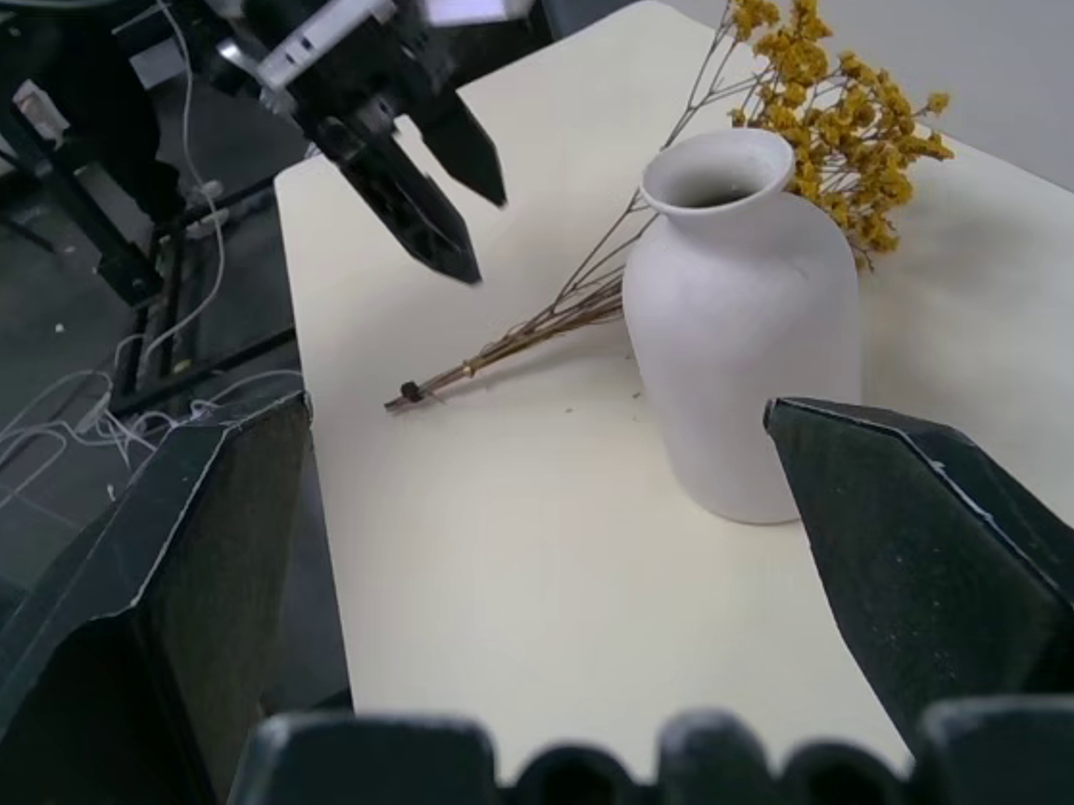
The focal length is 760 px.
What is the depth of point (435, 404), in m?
0.406
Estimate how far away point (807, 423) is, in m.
0.093
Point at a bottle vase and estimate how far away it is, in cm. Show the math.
Position in the image: (734, 344)
Edges: (627, 326), (859, 326)
Apparent span = 859 - 627 = 232 px
Physical span ≈ 7.6 cm
Distance from the camera = focal length · physical span / apparent span = 760 · 7.6 / 232 = 24.9 cm
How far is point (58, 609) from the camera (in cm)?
5.7
